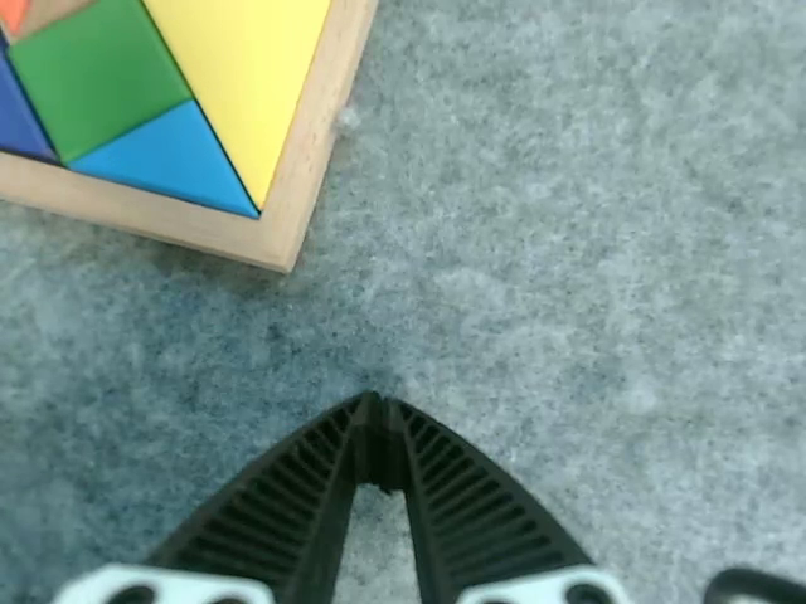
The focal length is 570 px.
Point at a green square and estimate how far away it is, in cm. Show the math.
Pixel: (98, 74)
Opposite edges: (36, 106), (161, 40)
Apparent size = √((161 − 36)² + (106 − 40)²) = 141 px
Physical size ≈ 3.3 cm
Distance = focal length × physical size / apparent size = 570 × 3.3 / 141 = 13.3 cm
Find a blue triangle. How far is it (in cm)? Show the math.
Pixel: (171, 156)
Opposite edges: (163, 193), (188, 101)
Apparent size = √((188 − 163)² + (193 − 101)²) = 95 px
Physical size ≈ 2.3 cm
Distance = focal length × physical size / apparent size = 570 × 2.3 / 95 = 13.8 cm
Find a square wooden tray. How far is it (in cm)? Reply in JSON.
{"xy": [267, 242], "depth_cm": 13.0}
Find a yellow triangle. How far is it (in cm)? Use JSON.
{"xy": [244, 50], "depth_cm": 13.6}
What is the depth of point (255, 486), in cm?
9.3
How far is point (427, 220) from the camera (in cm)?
14.0
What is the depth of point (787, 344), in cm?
13.6
